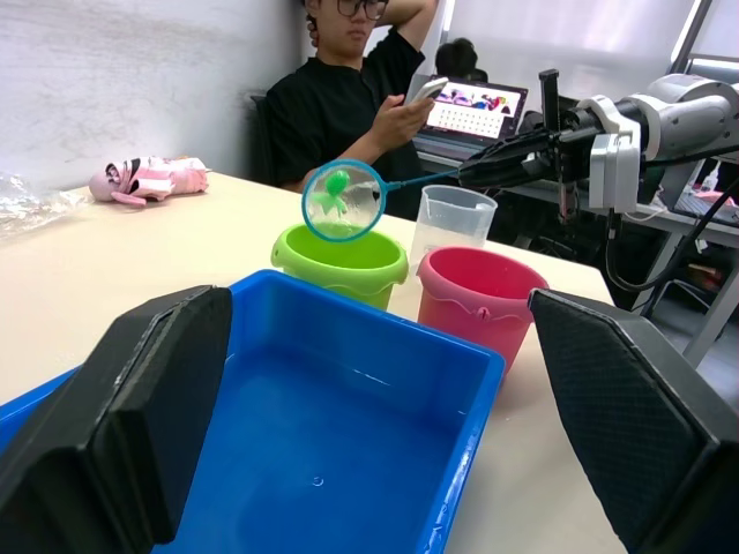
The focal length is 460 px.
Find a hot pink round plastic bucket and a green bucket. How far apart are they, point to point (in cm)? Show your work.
Hot pink round plastic bucket: at (483, 316), depth ≈ 34.7 cm
Green bucket: at (319, 266), depth ≈ 35.7 cm
Gap across the image ≈ 13.2 cm
Depth gap = 35.7 - 34.7 = 1.0 cm
Straight-line distance = sqrt(gap across the image^2 + depth gap^2) = sqrt(13.2^2 + 1.0^2) = 13.2 cm
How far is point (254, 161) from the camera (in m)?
1.136
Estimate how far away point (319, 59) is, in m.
1.096
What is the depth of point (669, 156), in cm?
35.7
